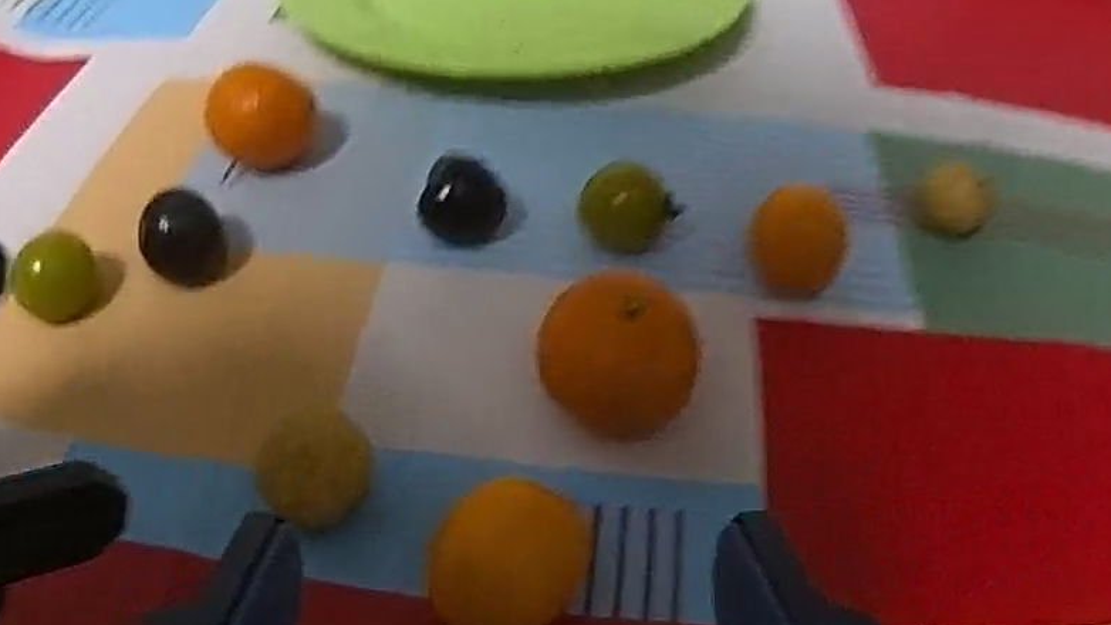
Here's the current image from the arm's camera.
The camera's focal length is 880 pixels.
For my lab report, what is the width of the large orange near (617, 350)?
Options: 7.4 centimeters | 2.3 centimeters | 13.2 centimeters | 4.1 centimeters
4.1 centimeters

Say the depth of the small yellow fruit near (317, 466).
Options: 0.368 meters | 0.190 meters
0.190 meters

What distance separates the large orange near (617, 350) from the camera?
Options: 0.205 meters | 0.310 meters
0.205 meters

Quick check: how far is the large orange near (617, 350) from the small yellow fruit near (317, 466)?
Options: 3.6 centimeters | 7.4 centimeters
7.4 centimeters

